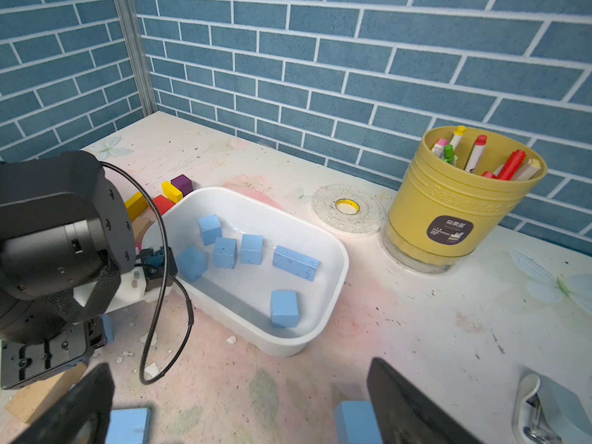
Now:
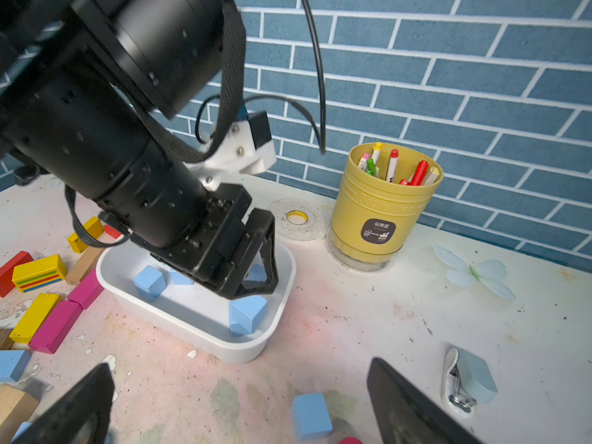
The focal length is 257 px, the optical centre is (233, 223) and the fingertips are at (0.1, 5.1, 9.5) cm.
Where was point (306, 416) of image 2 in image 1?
[353, 425]
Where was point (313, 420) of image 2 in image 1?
[361, 430]
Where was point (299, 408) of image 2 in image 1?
[345, 414]
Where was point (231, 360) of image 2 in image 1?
[272, 352]
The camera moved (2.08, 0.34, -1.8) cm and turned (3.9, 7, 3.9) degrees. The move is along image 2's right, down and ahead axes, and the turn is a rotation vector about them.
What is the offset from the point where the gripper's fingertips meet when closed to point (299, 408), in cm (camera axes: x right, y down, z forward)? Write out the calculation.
In image 1: (345, 414)
Lens distortion: small
Corrected for the turn = (345, 414) rotated by (-3.9, -7, -3.9) degrees = (327, 425)
Shift in x = 327 - 299 = 28 px
Pixels from centre = 327 - 233 = 94 px
Depth = (focal length * move right - pixels from centre * move ahead) / shift = (257 * 2.08 - 94 * (-1.8)) / 28 = (534.56 - (-169.2)) / 28 = 703.76 / 28 = 25.1 cm
Right of the camera: about 6.3 cm
Down from the camera: about 16.8 cm
Offset = (right, down, depth) - fingertips = (6.3, 16.8, 25.1) - (0.1, 5.1, 9.5) = (6.2, 11.7, 15.6) cm
If I closed now, would that point be between the fingertips? no
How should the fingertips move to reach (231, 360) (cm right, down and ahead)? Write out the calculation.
In image 1: (272, 352)
Lens distortion: small, but non-square pixels can throw off triangulation
Depth: about 30.0 cm
Right of the camera: about -0.3 cm
Down from the camera: about 14.8 cm
Offset = (right, down, depth) - fingertips = (-0.3, 14.8, 30.0) - (0.1, 5.1, 9.5) = (-0.4, 9.7, 20.5) cm
If I closed now, would that point be between the fingertips? no
